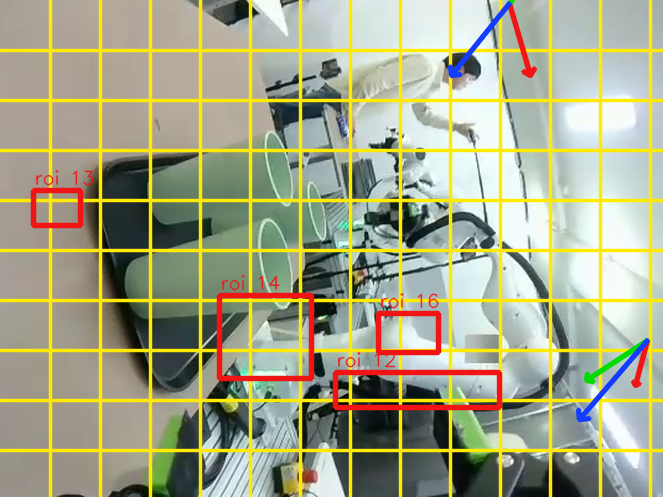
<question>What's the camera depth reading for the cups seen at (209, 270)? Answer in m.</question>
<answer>0.39 m</answer>
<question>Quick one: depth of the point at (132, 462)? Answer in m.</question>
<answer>0.37 m</answer>
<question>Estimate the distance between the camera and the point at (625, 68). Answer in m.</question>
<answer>2.32 m</answer>
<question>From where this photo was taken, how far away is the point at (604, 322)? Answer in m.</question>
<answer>3.13 m</answer>
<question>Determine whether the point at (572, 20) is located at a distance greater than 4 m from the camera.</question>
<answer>No</answer>
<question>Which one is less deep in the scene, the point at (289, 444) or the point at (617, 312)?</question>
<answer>The point at (289, 444)</answer>
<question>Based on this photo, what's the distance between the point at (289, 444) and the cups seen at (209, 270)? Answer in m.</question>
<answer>0.89 m</answer>
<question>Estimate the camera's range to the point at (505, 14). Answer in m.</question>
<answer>3.35 m</answer>
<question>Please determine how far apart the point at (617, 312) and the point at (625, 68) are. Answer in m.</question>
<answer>1.77 m</answer>
